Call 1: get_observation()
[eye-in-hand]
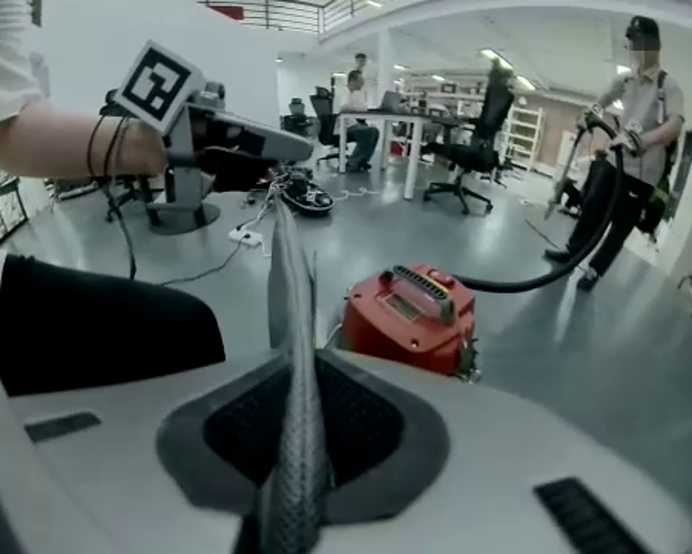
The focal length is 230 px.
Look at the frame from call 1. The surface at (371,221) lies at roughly 1.64 meters from the camera.
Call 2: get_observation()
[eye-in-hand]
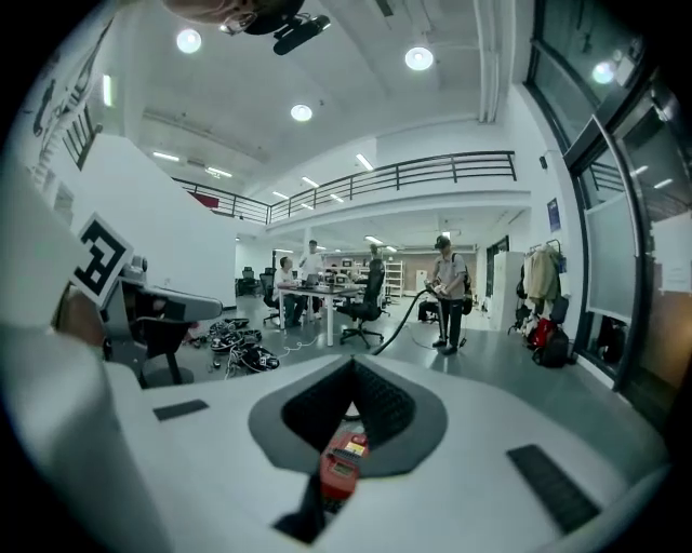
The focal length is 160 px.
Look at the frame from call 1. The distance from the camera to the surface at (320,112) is 2.73 meters.
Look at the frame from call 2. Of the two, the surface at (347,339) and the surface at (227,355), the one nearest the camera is the surface at (227,355).
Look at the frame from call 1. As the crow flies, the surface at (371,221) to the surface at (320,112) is 2.26 meters.
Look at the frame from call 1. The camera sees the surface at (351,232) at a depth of 1.50 meters.
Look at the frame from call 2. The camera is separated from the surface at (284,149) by 4.85 meters.
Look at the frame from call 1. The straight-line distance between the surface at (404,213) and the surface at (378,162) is 2.11 meters.
